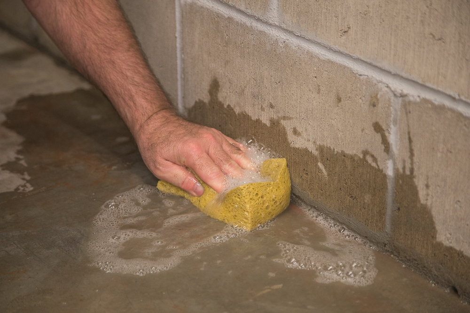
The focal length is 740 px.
Check the length of the yellow sponge at pixel x=245, y=197. Measure in millimeters. No need to be exact.
170

